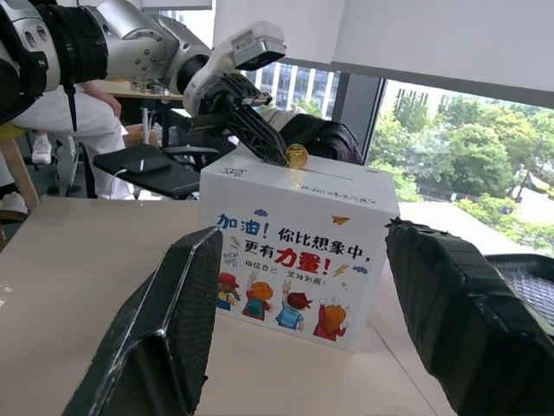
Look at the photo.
Q1. How far does the camera sit from the spot at <269, 38>? Measure in centimeters. Round it. Say it as you would aloud.
A1. Twenty-nine centimetres.

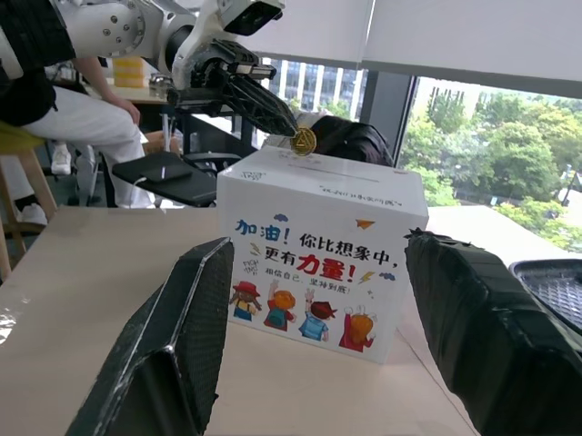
Q2. How far does the camera sit from the spot at <232, 200>? Measure in centimeters. Round it. Say it as you would aloud.
A2. Thirty-one centimetres.

